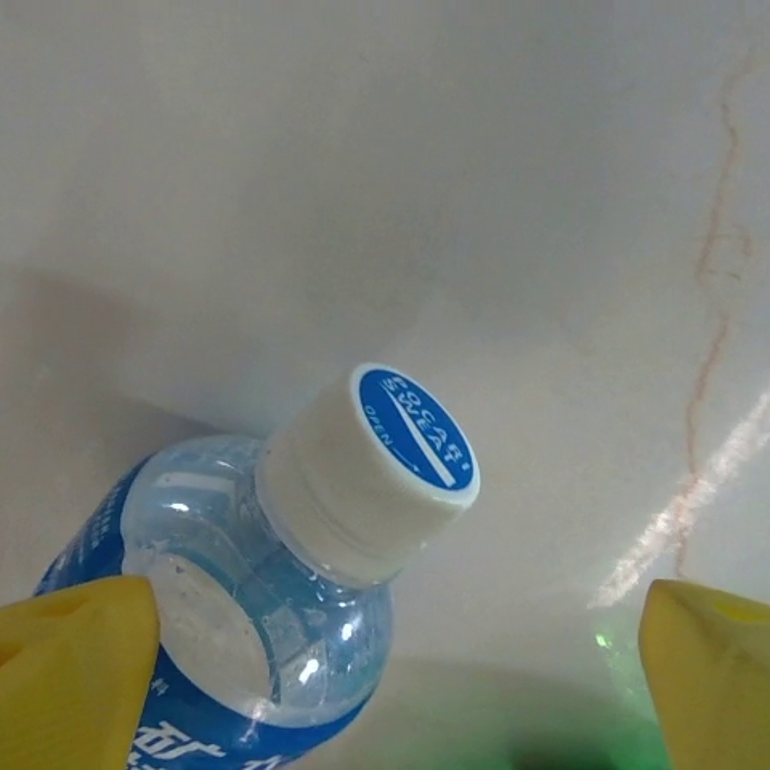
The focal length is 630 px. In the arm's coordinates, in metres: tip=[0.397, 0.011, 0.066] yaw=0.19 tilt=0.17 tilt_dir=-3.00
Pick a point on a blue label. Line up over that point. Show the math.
Blue label: at (411, 424)
Where the gripper would land: (412, 553)
Offset right in the image ≈ -0.002 m
Offset up in the image ≈ 0.019 m
Image right, in the arm's axes = (cos(yaw), sin(yaw)) = (cos(0.19), sin(0.19)) = (0.982, 0.189)
Image up, in the arm's axes = (-sin(yaw), cos(yaw)) = (-0.189, 0.982)
Move = offset right * image right + offset up * image up = -0.002 * (0.982, 0.189) + 0.019 * (-0.189, 0.982) = (-0.006, 0.018) m
New position = tip + move = (0.397, 0.011) + (-0.006, 0.018) = (0.391, 0.029) m
Length of the move = sqrt((-0.006)^2 + 0.018^2) = 0.019 m
Already lined up (within 0.02 m)? 0.019 < 0.02, so yes
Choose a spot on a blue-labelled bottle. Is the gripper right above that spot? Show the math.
Blue-labelled bottle: at (271, 544)
Where the gripper would land: (412, 553)
Offset right in the image ≈ -0.024 m
Offset up in the image ≈ -0.001 m
Image right, in the arm's axes = (cos(yaw), sin(yaw)) = (cos(0.19), sin(0.19)) = (0.982, 0.189)
Image up, in the arm's axes = (-sin(yaw), cos(yaw)) = (-0.189, 0.982)
Move = offset right * image right + offset up * image up = -0.024 * (0.982, 0.189) + (-0.001) * (-0.189, 0.982) = (-0.023, -0.006) m
New position = tip + move = (0.397, 0.011) + (-0.023, -0.006) = (0.374, 0.005) m
Length of the move = sqrt((-0.023)^2 + (-0.006)^2) = 0.024 m
Lined up (within 0.02 m)? 0.024 >= 0.02, so no
